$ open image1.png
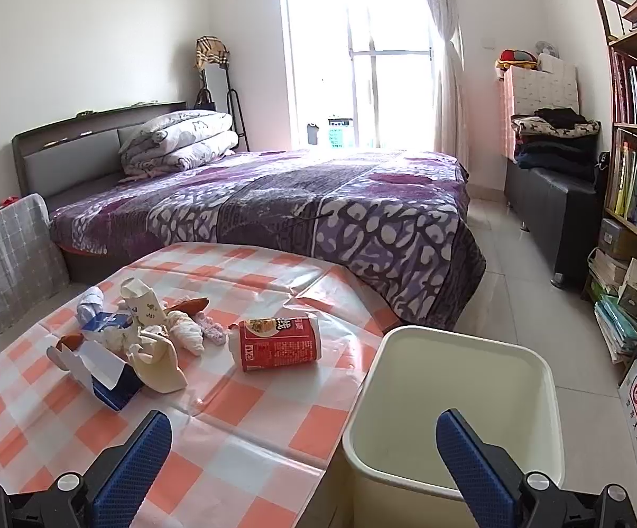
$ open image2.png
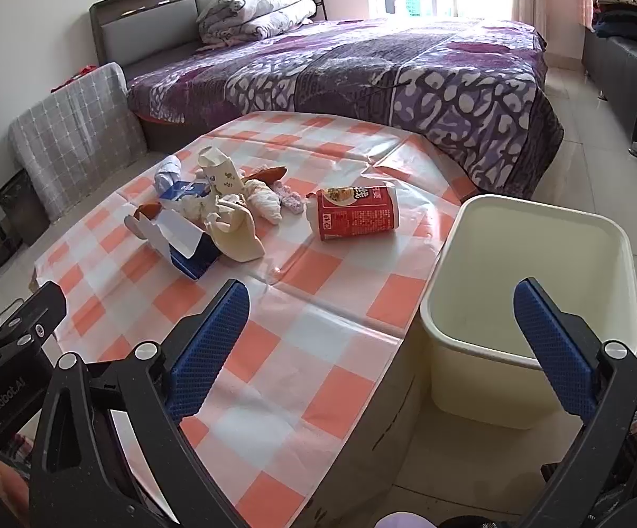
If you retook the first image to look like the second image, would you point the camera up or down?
Down
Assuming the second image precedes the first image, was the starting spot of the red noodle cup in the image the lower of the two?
No
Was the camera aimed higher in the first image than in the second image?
Yes
